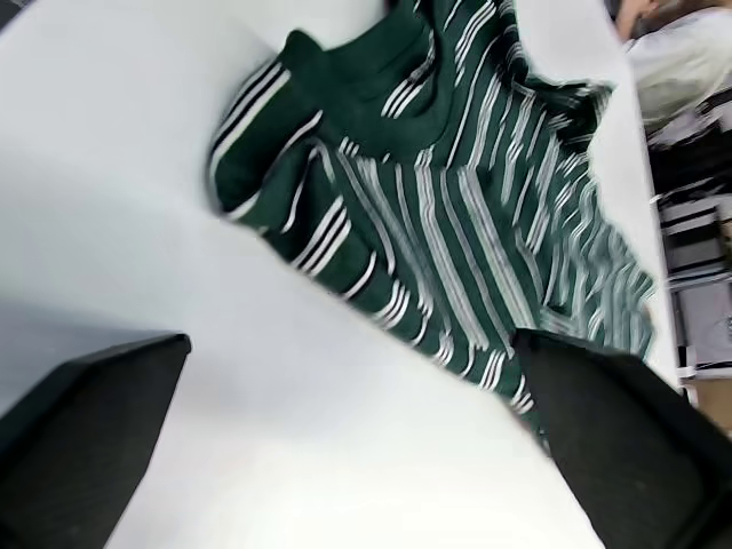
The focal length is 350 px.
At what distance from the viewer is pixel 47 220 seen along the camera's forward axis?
0.094 metres

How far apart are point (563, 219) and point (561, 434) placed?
0.913 feet

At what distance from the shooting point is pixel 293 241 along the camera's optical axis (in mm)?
133

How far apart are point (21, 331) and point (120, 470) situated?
0.049 m

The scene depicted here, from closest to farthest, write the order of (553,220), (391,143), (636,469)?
(636,469) → (391,143) → (553,220)

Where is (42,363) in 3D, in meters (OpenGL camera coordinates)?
(-0.082, -0.016, -0.089)

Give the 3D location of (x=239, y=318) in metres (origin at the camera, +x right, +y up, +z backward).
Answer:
(-0.043, -0.006, -0.121)

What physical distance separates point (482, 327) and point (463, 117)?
12.8 cm

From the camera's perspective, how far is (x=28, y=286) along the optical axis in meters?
0.089

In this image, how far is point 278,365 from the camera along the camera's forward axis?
0.127 meters

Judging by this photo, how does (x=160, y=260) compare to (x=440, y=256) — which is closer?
(x=160, y=260)

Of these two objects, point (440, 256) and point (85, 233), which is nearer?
point (85, 233)

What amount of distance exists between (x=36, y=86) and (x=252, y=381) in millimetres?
107

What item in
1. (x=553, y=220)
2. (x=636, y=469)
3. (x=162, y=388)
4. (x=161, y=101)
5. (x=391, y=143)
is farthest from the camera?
(x=553, y=220)

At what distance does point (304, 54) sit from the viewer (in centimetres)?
14.2

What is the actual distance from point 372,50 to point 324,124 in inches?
2.10

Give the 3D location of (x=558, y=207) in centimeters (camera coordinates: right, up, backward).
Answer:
(16.8, 8.0, -29.7)

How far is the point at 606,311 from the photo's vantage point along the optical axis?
0.310m

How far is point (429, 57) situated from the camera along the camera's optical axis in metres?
0.191

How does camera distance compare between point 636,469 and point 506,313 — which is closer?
point 636,469

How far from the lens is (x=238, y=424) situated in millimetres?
116

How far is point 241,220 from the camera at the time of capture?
0.123m
